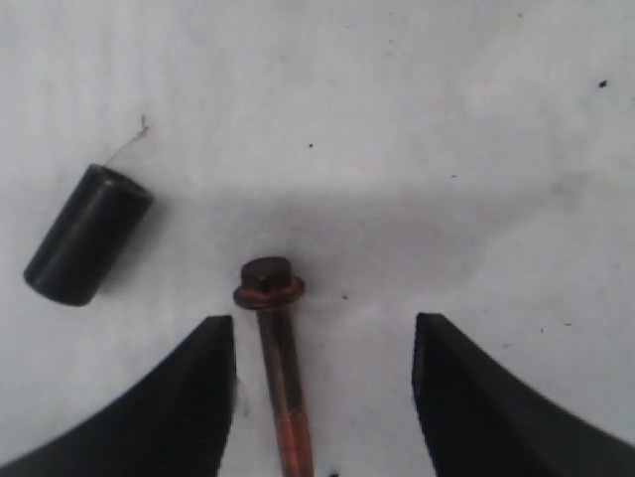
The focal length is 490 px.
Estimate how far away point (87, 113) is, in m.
0.130
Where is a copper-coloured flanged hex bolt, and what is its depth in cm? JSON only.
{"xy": [280, 378], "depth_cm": 14.1}
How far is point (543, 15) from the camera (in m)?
0.147
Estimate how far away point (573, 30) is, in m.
0.149
